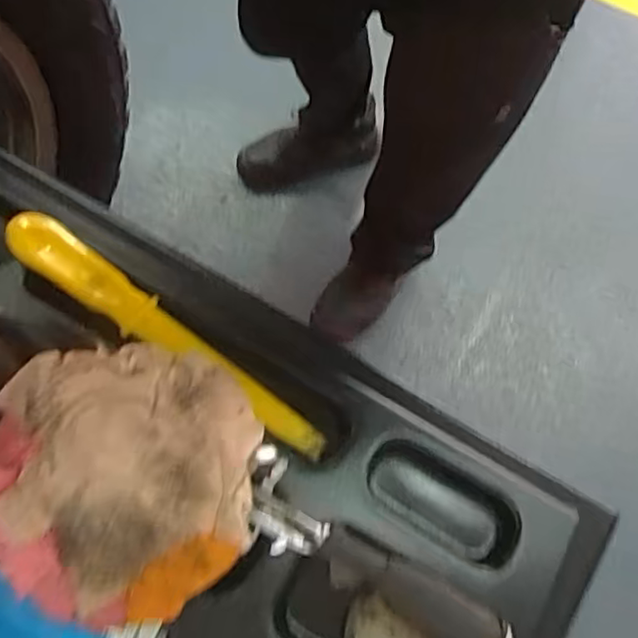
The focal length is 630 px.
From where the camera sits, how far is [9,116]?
2.612ft

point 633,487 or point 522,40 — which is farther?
point 633,487

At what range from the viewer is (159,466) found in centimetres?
36.9

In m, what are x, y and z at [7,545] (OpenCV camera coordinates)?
(-0.171, 0.125, 0.360)

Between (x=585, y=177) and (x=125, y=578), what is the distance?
3.818ft

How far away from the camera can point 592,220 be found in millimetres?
1215

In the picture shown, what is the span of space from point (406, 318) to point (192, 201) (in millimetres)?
500

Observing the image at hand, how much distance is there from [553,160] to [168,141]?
2.626ft

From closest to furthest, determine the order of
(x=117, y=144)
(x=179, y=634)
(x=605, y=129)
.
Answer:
(x=179, y=634) < (x=117, y=144) < (x=605, y=129)

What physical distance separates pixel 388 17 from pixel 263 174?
68.2 centimetres

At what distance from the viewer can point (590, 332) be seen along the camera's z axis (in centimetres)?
116.8

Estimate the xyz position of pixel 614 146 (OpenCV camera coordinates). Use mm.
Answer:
(602, -352, 1235)

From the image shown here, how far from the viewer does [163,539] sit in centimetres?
36.0

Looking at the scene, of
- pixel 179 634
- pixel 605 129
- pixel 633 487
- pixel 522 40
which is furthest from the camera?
pixel 605 129

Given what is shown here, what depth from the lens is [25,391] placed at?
0.378 metres

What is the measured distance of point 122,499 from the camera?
14.35 inches

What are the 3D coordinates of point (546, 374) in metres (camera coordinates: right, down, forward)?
(0.425, 0.102, 1.152)

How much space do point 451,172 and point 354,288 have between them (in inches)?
14.80

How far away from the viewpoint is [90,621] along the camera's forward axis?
0.358 meters

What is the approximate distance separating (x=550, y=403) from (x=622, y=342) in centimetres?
18.9

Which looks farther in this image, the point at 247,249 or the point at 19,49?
the point at 247,249

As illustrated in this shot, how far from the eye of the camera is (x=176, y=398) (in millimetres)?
384
